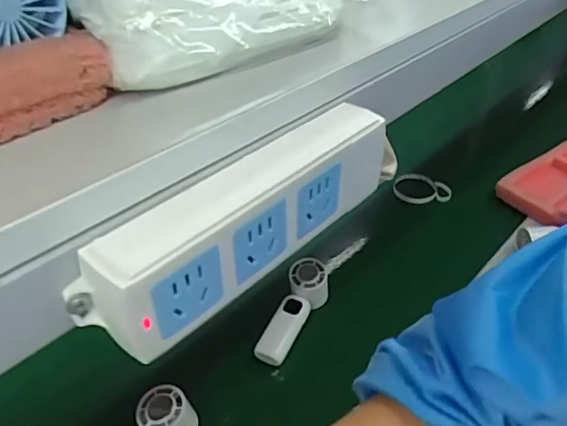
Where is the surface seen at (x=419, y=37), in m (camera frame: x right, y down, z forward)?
(0.089, -0.116, 0.334)

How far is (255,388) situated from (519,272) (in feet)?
1.326

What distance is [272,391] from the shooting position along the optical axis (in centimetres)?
65.1

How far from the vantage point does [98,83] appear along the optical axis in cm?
23.7

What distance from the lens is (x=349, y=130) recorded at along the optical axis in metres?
0.264

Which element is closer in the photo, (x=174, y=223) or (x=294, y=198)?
(x=174, y=223)

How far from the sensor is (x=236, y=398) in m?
0.635

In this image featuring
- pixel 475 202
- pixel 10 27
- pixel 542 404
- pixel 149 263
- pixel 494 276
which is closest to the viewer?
pixel 149 263

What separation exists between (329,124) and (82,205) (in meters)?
0.135

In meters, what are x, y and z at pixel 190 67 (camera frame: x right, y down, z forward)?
(-0.045, -0.071, 0.254)

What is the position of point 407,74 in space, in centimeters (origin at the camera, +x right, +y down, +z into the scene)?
(8.4, -9.3, 34.3)

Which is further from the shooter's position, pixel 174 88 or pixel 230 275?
pixel 174 88

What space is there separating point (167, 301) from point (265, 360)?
48.1 centimetres

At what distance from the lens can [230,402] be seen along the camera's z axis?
0.631 m

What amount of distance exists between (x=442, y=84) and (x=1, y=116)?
304 mm

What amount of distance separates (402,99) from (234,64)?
13.4 cm

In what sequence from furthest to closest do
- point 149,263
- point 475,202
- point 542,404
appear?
point 475,202, point 542,404, point 149,263

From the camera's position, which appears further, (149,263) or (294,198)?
(294,198)

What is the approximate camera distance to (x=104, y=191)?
203 mm

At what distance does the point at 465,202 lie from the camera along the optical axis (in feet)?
3.099

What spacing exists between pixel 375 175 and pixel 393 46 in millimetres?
84

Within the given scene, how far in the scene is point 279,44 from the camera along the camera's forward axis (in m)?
0.288

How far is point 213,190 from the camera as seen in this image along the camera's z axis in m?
0.231
